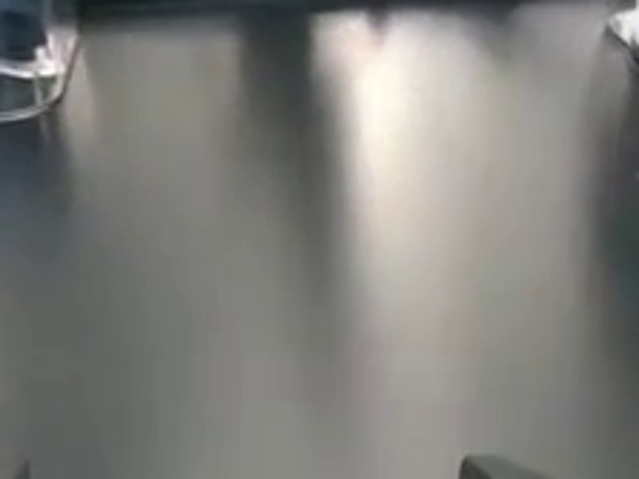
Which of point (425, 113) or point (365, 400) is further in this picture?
point (425, 113)

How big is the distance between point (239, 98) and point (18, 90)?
12.9 centimetres

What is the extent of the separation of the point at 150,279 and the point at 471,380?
140mm

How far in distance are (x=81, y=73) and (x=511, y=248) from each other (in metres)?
0.322

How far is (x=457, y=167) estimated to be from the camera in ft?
1.562

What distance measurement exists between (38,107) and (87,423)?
0.286 metres

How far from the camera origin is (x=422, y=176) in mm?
468

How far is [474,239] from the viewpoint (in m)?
0.416

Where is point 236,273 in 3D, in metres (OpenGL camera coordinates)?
(-0.036, -0.015, -0.394)

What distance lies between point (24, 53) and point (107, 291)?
0.212 m

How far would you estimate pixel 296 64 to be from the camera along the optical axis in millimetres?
603

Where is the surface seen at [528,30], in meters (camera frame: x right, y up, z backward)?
(0.129, 0.131, -0.638)

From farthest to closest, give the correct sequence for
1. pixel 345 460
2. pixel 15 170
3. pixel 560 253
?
pixel 15 170
pixel 560 253
pixel 345 460

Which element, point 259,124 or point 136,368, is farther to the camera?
point 259,124

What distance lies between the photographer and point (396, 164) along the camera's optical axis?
480 mm

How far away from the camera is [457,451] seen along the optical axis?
302 millimetres

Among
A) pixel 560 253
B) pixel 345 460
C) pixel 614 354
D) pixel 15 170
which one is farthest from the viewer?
pixel 15 170

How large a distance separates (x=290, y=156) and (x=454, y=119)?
0.094 m

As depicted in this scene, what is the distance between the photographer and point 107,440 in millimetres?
303

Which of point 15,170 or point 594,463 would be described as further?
point 15,170

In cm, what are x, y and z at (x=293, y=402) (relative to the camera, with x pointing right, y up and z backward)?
(-0.9, -5.7, -32.1)

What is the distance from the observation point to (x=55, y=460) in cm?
29.4

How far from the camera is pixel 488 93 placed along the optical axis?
553 millimetres
